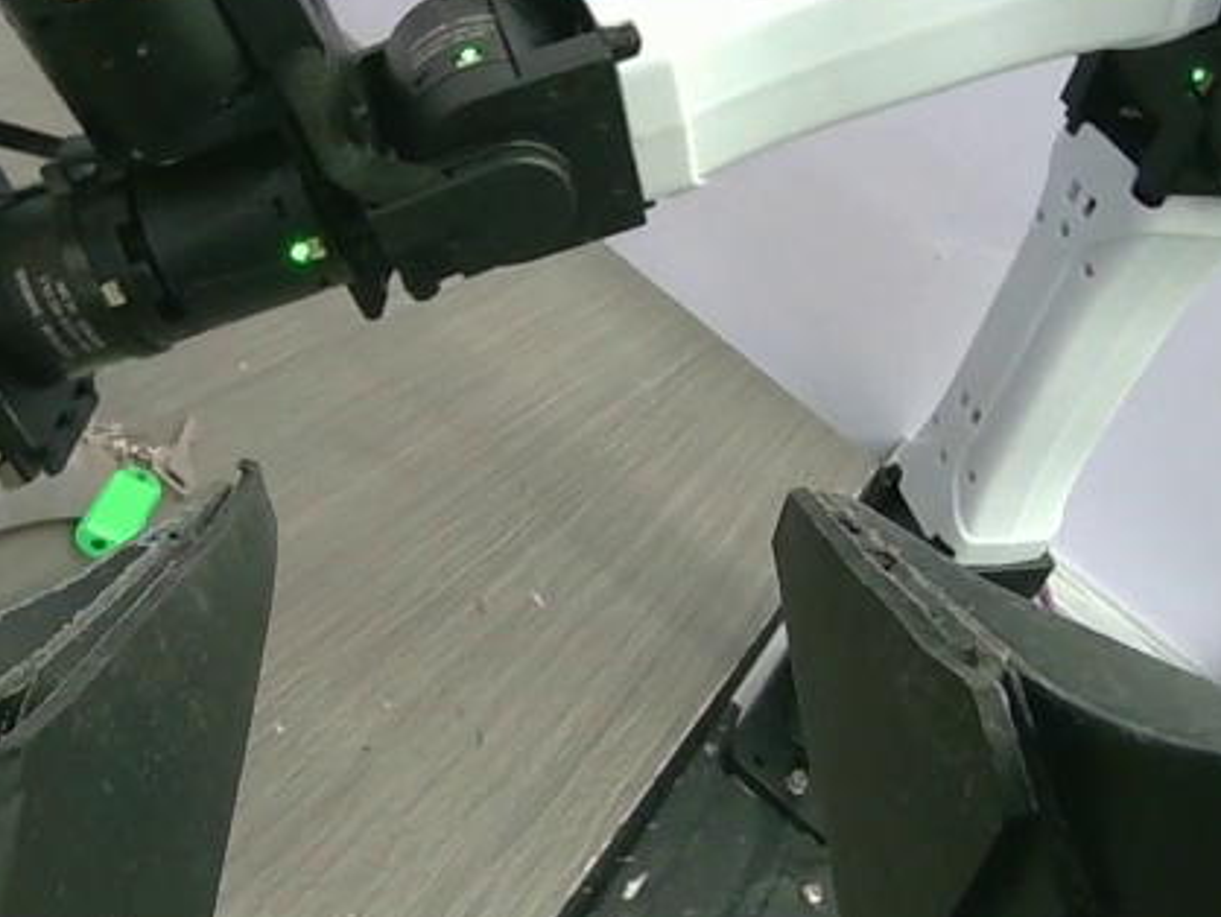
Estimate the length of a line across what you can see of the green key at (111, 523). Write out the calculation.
True size ≈ 4.3 cm
Edge pixels: (88, 555), (149, 474)
Size in the image = √((149 - 88)² + (555 - 474)²) = 101 px
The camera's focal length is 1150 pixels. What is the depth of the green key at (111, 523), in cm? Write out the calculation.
Distance = focal length × true size / size in the image = 1150 × 4.3 / 101 = 49.0 cm
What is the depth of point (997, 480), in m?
0.47
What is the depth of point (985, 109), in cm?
75.5
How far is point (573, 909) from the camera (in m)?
0.45
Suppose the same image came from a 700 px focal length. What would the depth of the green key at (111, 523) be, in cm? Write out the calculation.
Distance = focal length × true size / size in the image = 700 × 4.3 / 101 = 29.8 cm
